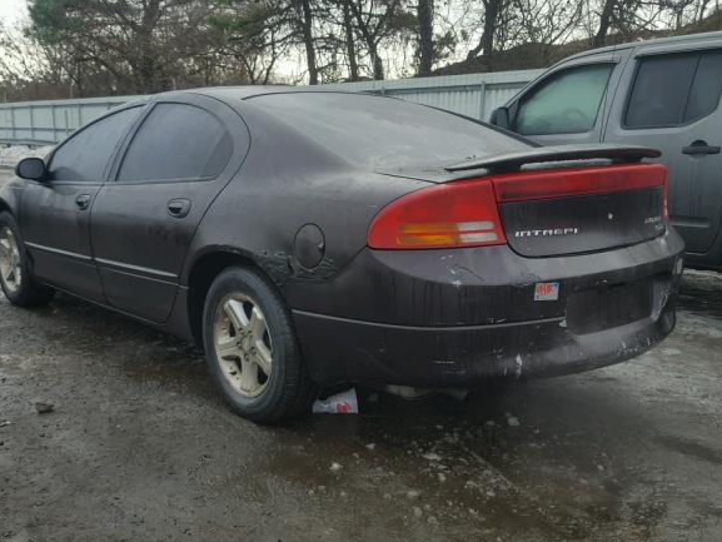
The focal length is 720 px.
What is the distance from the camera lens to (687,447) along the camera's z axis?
296 centimetres

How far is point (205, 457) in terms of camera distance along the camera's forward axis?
2.83 metres

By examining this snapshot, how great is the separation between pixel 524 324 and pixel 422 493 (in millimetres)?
696

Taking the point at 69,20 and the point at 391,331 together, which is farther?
the point at 69,20

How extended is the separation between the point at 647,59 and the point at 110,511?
464cm

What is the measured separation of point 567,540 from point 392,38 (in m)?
22.5

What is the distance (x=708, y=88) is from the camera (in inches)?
191

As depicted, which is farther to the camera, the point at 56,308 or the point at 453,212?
the point at 56,308

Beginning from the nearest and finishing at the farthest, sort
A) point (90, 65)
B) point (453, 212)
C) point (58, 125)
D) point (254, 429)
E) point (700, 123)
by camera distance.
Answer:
point (453, 212), point (254, 429), point (700, 123), point (58, 125), point (90, 65)

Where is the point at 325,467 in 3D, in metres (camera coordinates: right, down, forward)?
(-0.13, 0.75, 2.75)

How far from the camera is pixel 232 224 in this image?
121 inches

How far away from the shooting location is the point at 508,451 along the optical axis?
2.88 m

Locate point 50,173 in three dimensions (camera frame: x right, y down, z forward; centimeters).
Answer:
(-201, -63, 464)

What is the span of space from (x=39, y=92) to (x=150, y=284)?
1402 inches

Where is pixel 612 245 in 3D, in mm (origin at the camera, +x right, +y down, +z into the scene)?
(967, -96, 2798)

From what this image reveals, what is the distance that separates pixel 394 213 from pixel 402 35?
71.1ft

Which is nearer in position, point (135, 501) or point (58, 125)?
point (135, 501)

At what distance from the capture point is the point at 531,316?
99.8 inches

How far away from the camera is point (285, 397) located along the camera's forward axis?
116 inches

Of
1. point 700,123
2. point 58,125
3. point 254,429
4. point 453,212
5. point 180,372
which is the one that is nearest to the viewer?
point 453,212

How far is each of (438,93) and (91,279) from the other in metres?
11.3

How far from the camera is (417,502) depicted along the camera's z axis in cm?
249

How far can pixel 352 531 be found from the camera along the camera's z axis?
232 cm
